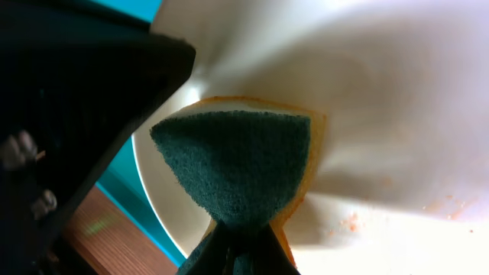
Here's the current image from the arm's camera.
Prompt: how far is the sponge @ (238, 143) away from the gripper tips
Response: 3.9cm.

